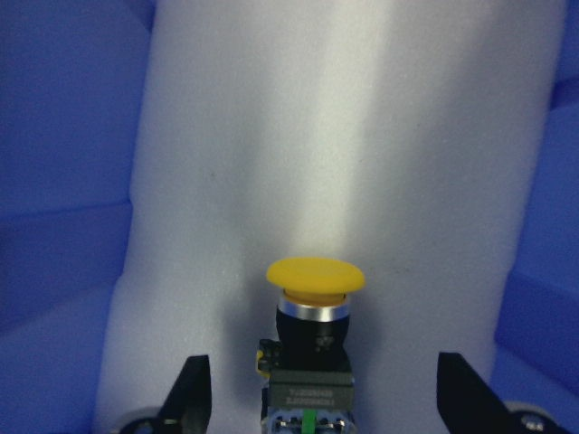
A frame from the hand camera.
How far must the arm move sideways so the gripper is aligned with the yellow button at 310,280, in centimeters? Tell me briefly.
Something like 0.4 centimetres left.

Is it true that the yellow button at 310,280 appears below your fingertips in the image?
No.

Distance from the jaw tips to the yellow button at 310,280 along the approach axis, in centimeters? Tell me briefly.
1.2 centimetres more.

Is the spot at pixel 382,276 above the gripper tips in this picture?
Yes.

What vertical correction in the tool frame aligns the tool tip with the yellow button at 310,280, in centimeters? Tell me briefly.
Just 3.1 centimetres up.

